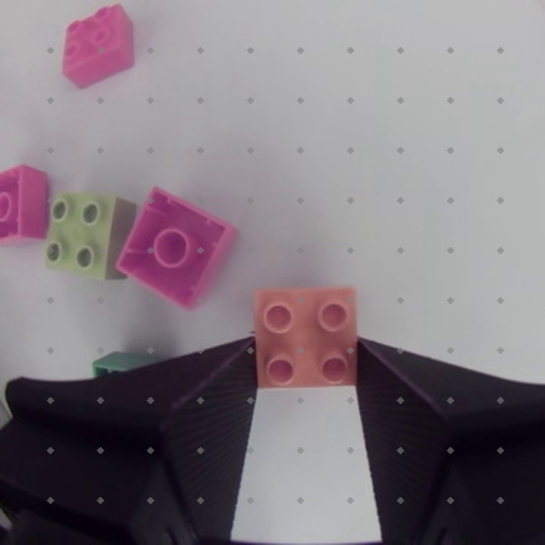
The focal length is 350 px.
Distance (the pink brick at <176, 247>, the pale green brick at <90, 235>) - 4cm
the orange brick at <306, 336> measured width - 3cm
